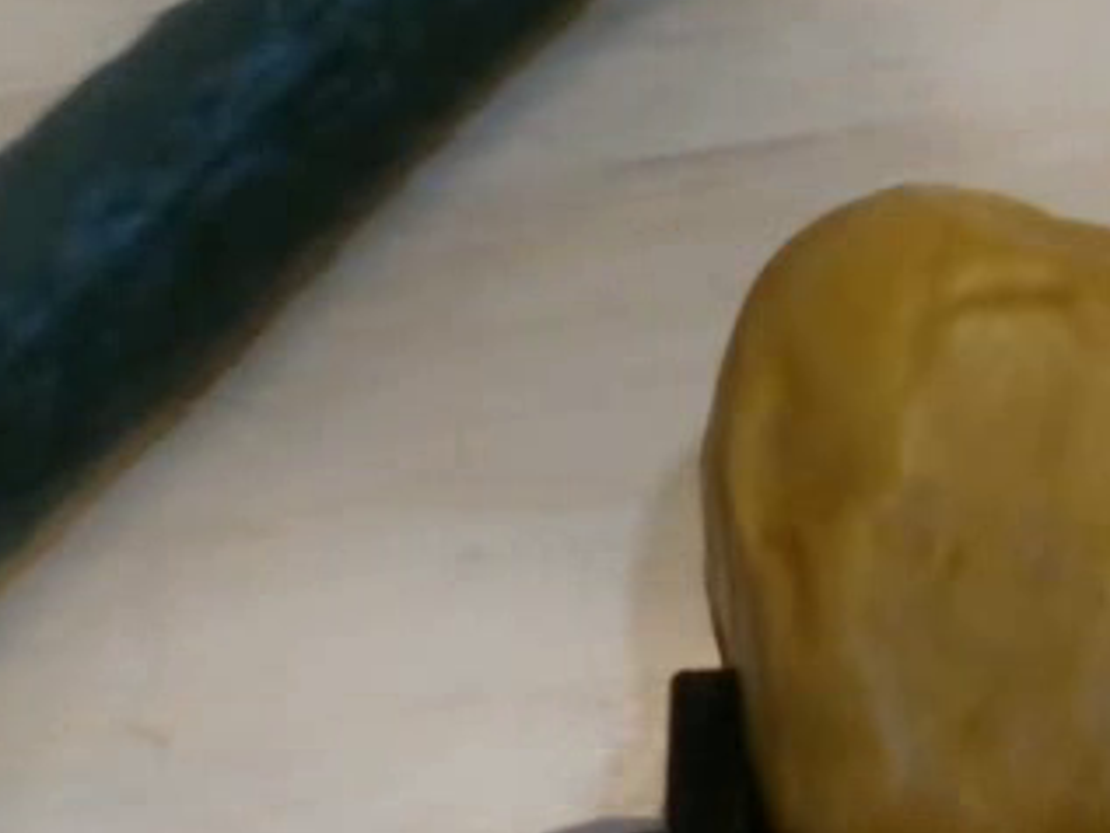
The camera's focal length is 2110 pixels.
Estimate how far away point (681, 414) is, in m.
0.289
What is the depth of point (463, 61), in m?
0.280
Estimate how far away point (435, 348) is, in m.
0.295
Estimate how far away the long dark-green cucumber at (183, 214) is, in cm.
26.5
